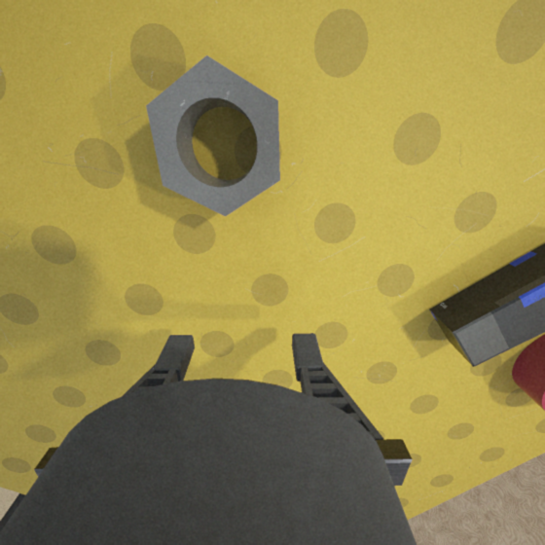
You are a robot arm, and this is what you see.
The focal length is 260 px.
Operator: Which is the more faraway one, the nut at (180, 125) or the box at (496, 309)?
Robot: The box is farther.
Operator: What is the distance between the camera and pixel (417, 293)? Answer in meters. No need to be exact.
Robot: About 0.13 meters from the camera.
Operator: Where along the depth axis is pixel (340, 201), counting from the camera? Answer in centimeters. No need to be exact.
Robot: About 11 centimeters.
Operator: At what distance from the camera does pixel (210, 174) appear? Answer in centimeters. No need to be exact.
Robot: Around 10 centimeters.
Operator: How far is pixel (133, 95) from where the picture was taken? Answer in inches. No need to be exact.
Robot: 4 inches from the camera.
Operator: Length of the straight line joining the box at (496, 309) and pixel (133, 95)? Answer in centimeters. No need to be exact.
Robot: 17 centimeters
